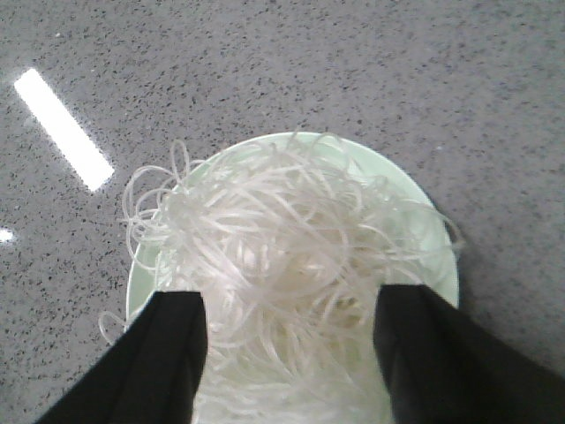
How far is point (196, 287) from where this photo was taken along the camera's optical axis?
209 millimetres

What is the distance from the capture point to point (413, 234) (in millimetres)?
241

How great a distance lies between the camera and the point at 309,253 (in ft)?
0.647

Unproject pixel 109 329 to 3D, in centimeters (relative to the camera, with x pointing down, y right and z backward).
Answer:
(8.0, -10.6, -27.4)

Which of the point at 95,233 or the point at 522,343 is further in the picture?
the point at 95,233

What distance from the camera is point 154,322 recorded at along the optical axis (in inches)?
3.66

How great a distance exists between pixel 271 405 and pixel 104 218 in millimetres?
179

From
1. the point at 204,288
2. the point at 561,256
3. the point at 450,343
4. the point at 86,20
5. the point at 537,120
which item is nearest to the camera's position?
the point at 450,343

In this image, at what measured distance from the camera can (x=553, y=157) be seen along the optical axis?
24.7 cm

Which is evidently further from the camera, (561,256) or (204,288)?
(561,256)

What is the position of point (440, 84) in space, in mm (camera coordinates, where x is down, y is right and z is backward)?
(-74, 102, -277)

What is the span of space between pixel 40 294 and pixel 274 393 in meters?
0.190

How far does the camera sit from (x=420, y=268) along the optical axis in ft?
0.749

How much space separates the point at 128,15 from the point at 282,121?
6.71 inches

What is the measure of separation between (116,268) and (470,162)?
0.755 ft

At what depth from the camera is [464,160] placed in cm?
25.7

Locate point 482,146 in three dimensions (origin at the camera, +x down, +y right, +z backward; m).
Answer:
(-0.033, 0.119, -0.258)

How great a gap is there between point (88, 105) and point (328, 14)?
0.632 feet

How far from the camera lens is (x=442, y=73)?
279mm

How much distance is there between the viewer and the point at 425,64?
28.4 cm

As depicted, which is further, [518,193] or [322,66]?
[322,66]

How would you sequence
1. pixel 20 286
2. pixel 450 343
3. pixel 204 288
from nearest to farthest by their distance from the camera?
1. pixel 450 343
2. pixel 204 288
3. pixel 20 286
